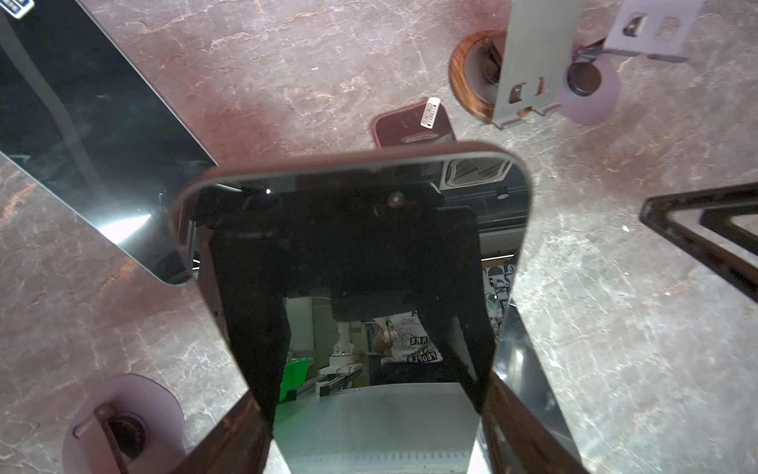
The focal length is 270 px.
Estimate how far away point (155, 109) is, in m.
0.14
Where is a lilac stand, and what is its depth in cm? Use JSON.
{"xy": [591, 85], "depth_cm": 26.8}
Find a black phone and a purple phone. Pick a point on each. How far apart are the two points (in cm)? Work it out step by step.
Black phone: pixel (93, 135), depth ≈ 13.7 cm
Purple phone: pixel (413, 127), depth ≈ 24.6 cm
Offset across the image ≈ 18.5 cm
Depth offset = 24.6 - 13.7 = 10.9 cm
Total distance = √(offset across the image² + depth offset²) = √(18.5² + 10.9²) = 21.5 cm
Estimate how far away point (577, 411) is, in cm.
22.5
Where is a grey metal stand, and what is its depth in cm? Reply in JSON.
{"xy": [530, 62], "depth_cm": 21.7}
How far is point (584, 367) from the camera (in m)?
0.23
